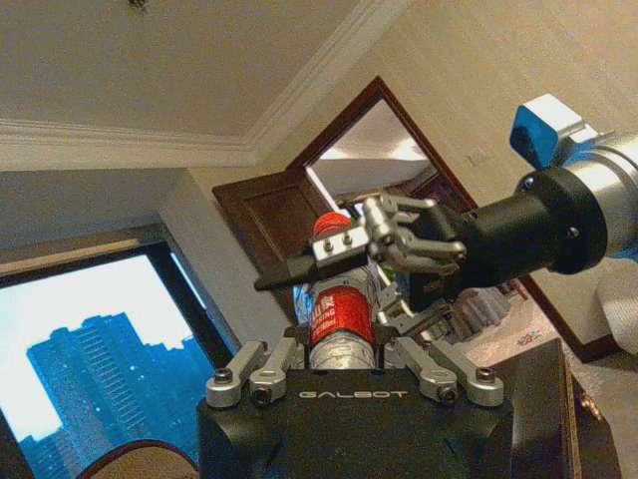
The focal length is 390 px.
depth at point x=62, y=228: 214 cm.
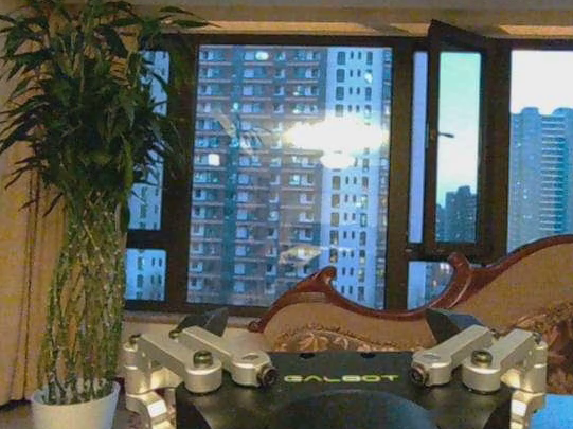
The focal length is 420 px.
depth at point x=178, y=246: 258 cm.
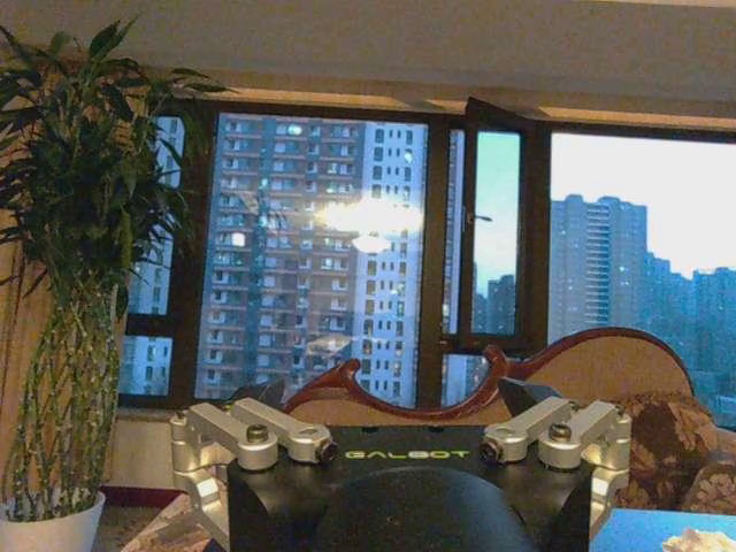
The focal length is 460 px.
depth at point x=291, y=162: 255 cm.
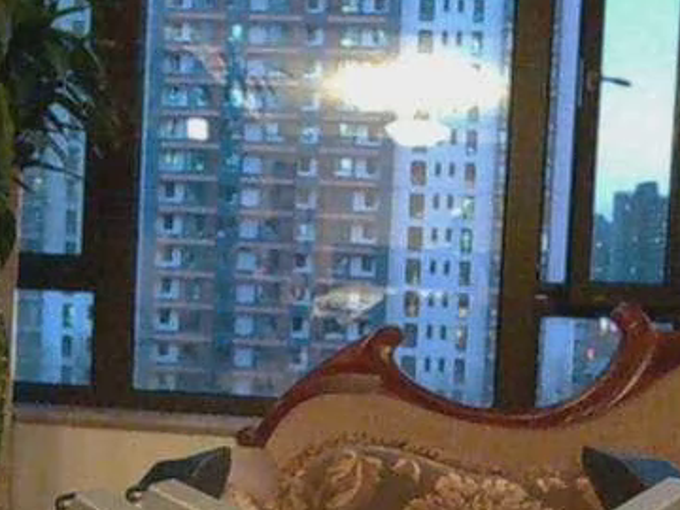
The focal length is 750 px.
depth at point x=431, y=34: 243 cm.
